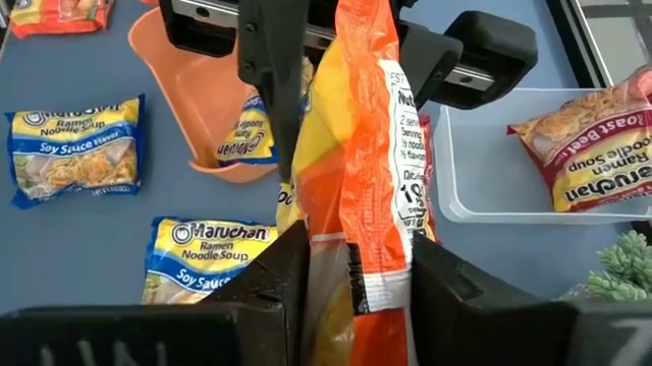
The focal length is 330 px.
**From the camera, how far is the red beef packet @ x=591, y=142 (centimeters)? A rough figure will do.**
Its depth is about 30 cm.

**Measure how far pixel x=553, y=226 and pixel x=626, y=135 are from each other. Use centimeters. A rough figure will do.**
About 11 cm, straight-line.

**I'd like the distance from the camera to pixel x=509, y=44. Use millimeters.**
Around 158 mm.

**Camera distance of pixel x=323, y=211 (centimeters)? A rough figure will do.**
Its depth is about 8 cm.

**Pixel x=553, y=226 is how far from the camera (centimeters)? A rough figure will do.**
Estimated at 34 cm.

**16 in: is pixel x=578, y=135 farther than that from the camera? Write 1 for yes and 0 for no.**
0

